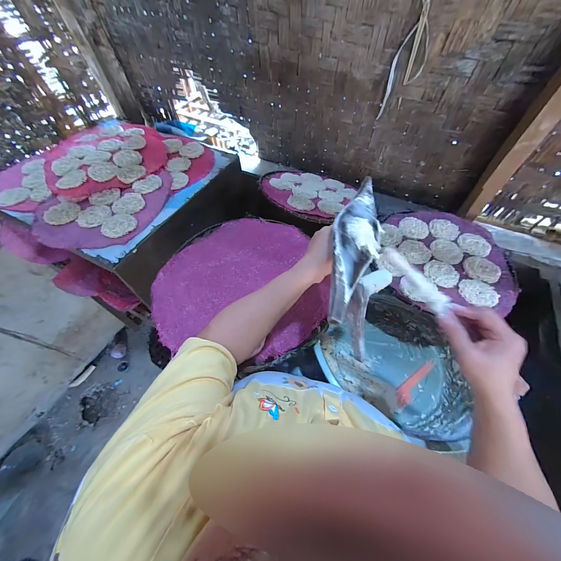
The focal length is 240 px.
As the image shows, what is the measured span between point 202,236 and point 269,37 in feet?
2.023

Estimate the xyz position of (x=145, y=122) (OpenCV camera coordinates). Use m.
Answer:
(-0.661, -0.775, 1.182)

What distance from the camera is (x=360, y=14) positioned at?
567 mm

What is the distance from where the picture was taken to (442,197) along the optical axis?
0.803 meters

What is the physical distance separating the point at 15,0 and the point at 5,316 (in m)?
1.102

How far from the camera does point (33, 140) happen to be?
93.7cm

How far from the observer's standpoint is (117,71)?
1.004 m

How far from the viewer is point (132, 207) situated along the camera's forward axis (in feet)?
2.120

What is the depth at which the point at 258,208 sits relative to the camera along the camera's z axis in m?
0.879

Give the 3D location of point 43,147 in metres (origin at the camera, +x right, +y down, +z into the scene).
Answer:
(-0.953, -0.537, 0.970)

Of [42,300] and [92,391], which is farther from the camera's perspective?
[92,391]

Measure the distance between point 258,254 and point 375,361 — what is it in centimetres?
42.6

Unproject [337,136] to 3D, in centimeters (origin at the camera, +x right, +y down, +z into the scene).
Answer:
(19.3, -48.9, 81.7)

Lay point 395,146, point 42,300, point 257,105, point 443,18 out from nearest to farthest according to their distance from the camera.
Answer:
point 443,18 → point 395,146 → point 257,105 → point 42,300

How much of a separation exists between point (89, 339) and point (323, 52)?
65.20 inches

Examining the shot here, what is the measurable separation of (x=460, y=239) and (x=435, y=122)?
330 millimetres

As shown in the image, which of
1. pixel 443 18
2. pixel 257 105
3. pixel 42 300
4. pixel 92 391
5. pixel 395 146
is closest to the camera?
pixel 443 18

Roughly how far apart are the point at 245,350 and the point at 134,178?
0.642m

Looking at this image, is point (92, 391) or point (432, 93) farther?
point (92, 391)

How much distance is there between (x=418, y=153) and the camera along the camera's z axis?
75.1 cm

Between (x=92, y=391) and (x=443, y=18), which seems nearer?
(x=443, y=18)

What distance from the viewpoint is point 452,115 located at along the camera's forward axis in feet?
2.093

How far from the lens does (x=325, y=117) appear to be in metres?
0.785
